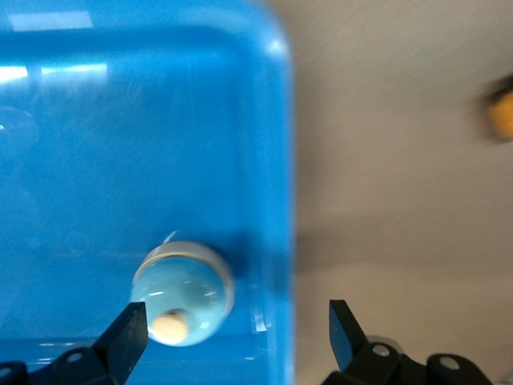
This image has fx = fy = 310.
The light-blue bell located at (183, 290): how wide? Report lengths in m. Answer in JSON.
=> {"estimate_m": 0.059}
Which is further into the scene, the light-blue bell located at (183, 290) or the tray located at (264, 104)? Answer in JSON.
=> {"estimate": "light-blue bell"}
